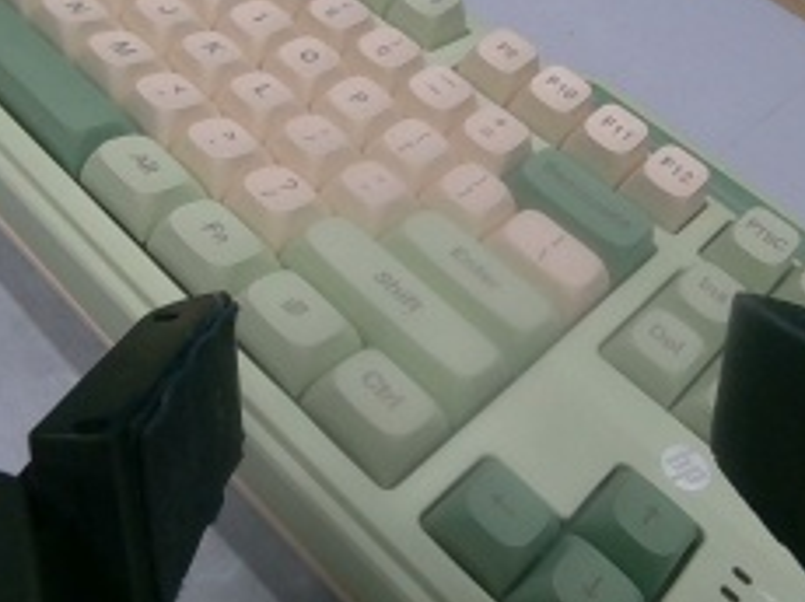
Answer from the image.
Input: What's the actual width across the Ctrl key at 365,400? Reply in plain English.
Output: About 22 mm, judging by the image.
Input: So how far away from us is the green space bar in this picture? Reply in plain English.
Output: The green space bar sits about 163 mm away.
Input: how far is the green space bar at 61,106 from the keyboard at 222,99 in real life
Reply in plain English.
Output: Somewhere around 35 mm.
